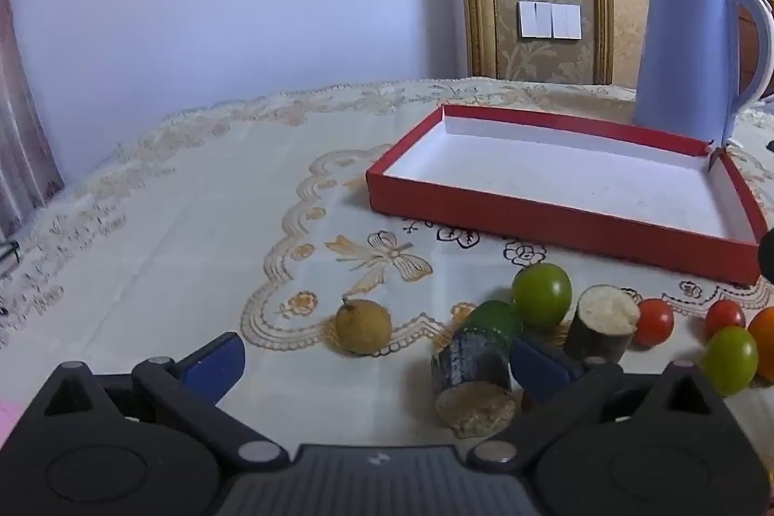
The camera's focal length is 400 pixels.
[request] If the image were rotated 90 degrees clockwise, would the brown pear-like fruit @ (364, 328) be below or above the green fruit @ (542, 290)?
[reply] Above
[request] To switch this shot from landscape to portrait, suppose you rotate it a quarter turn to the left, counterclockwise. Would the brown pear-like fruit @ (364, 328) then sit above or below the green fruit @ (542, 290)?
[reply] Below
